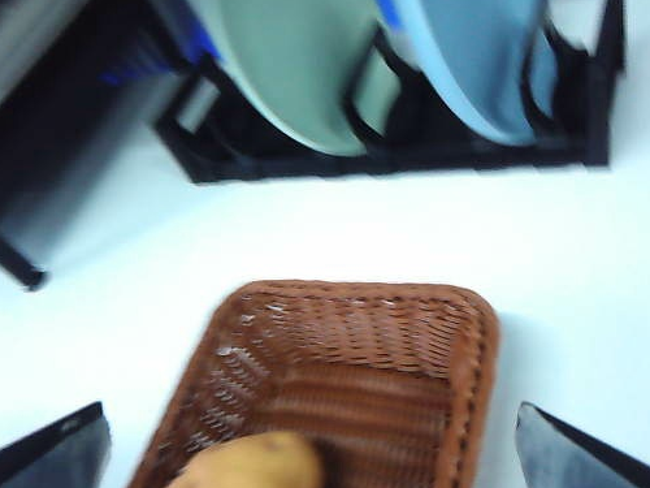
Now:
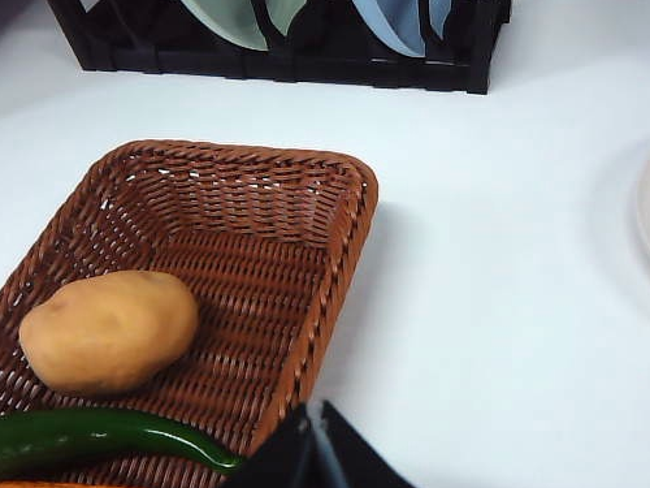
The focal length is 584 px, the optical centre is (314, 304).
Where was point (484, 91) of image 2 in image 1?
[604, 162]
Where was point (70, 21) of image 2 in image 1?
[175, 144]
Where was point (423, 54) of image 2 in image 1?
[529, 139]
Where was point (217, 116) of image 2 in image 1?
[321, 222]
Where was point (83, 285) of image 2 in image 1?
[212, 459]
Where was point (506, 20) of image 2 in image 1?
[621, 76]
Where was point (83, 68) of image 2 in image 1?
[192, 181]
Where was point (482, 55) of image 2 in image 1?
[597, 130]
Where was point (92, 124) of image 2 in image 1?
[206, 242]
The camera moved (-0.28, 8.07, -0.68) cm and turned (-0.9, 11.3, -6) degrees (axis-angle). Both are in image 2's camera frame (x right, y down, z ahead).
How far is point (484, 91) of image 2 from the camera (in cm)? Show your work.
Same point in image 1: (604, 162)
Lens distortion: small
Corrected for the turn = (604, 162) rotated by (0.9, -11.3, 6) degrees = (485, 186)
Parallax in y = 186 - 91 = 95 px
Pixels from centre = 186 - 304 = -118 px
Depth = (focal length × move down - pixels from centre × move ahead) / parallax = (584 × 8.07 - (-118) × (-0.68)) / 95 = (4712.88 - 80.24) / 95 = 4632.64 / 95 = 48.8 cm
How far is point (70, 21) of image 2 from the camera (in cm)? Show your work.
Same point in image 1: (175, 144)
Lens distortion: small
Corrected for the turn = (175, 144) rotated by (0.9, -11.3, 6) degrees = (65, 102)
Parallax in y = 102 - 21 = 81 px
Pixels from centre = 102 - 304 = -202 px
Depth = (focal length × move down - pixels from centre × move ahead) / parallax = (584 × 8.07 - (-202) × (-0.68)) / 81 = (4712.88 - 137.36) / 81 = 4575.52 / 81 = 56.5 cm
